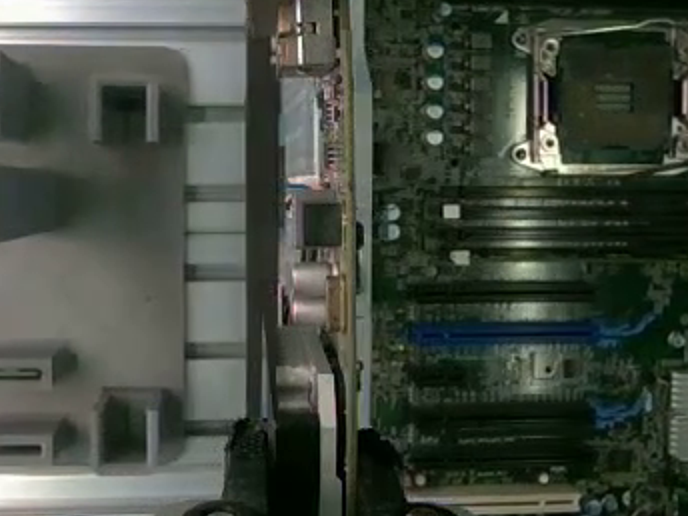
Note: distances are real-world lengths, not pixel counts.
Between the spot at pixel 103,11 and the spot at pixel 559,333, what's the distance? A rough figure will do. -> 28 centimeters
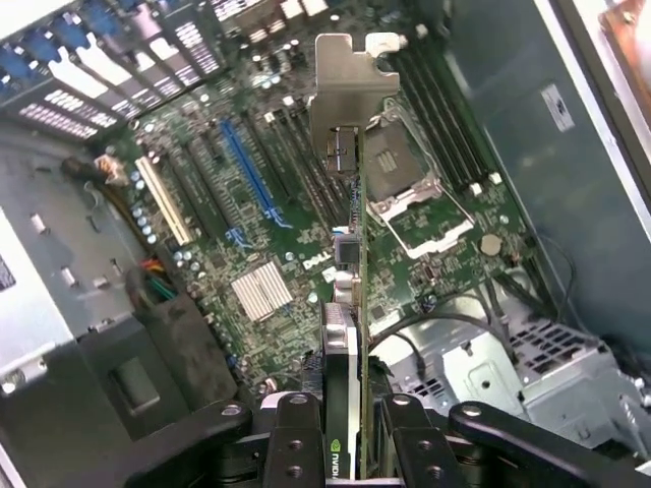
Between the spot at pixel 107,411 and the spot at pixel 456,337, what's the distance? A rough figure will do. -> 30 centimeters
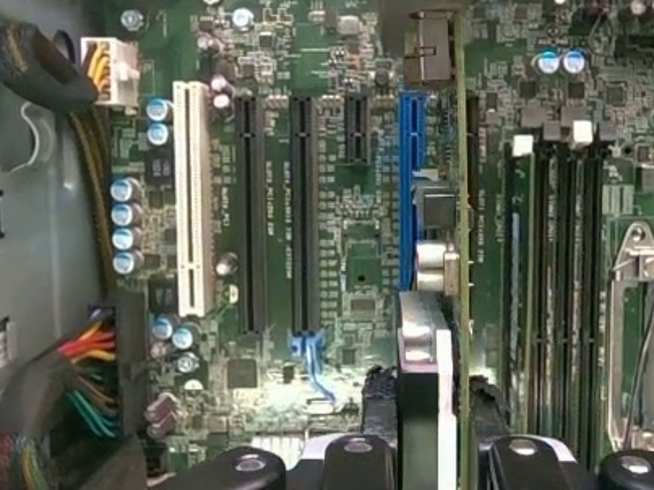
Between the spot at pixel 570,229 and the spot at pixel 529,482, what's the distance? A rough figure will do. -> 16 centimeters
